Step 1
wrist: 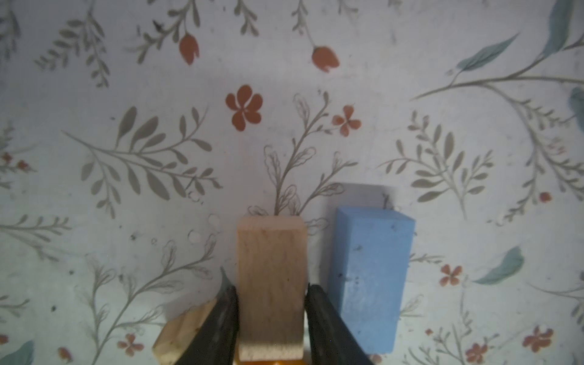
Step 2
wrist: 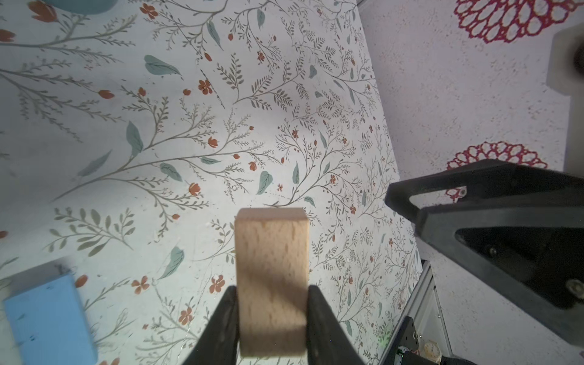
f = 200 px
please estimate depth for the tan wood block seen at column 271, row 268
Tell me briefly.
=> Somewhere near 8.0 cm.
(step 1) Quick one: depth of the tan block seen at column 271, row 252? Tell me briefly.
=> 8.1 cm from the camera.
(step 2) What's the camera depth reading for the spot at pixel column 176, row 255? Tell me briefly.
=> The depth is 19.2 cm.
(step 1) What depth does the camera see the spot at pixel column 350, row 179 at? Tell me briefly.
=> Maybe 9.6 cm.
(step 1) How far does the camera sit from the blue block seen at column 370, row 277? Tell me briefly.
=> Approximately 8.8 cm.
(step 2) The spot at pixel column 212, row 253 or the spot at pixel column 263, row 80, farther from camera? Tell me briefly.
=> I'd go with the spot at pixel column 263, row 80.
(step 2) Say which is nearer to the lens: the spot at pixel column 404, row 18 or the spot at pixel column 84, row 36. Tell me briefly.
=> The spot at pixel column 84, row 36, it seems.
